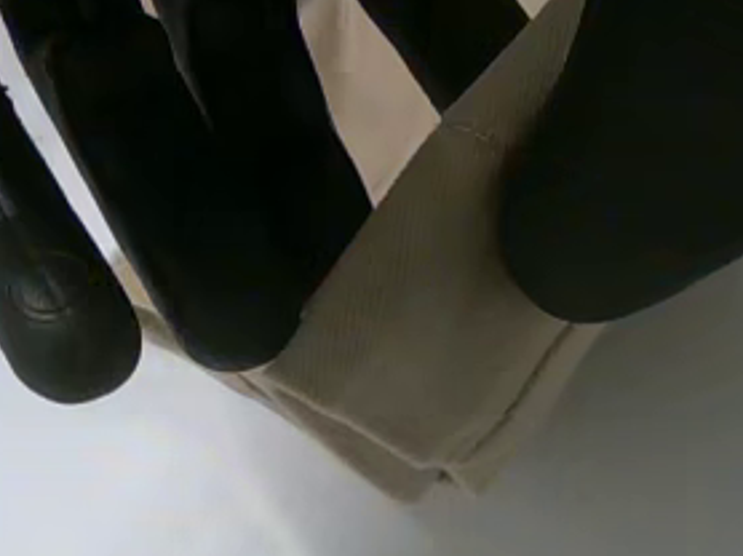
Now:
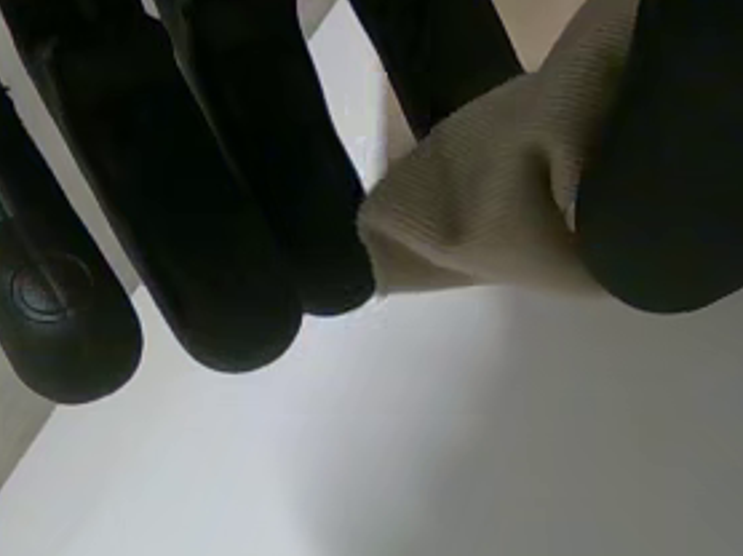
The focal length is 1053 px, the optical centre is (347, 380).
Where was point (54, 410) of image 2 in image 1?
out of view
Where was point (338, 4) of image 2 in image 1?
out of view
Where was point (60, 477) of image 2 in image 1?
out of view
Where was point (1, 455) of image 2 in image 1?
out of view
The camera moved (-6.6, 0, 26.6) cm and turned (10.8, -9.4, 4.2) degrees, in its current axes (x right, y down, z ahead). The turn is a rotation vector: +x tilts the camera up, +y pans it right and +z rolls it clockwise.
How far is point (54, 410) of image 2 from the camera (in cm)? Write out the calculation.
In image 1: out of view, so can't triangulate
Depth by eye ≈ 51.0 cm
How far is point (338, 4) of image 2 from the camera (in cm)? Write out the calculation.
In image 1: out of view, so can't triangulate
Depth by eye ≈ 51.4 cm
